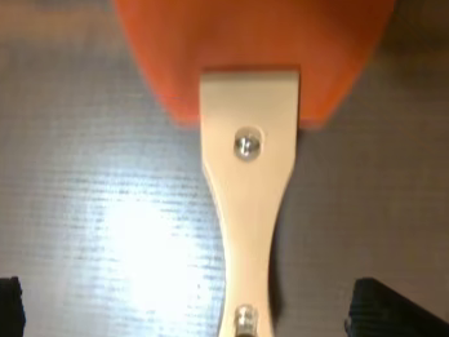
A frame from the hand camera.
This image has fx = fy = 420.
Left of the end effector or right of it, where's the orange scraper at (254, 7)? right
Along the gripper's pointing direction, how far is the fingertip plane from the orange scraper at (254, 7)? 73 mm
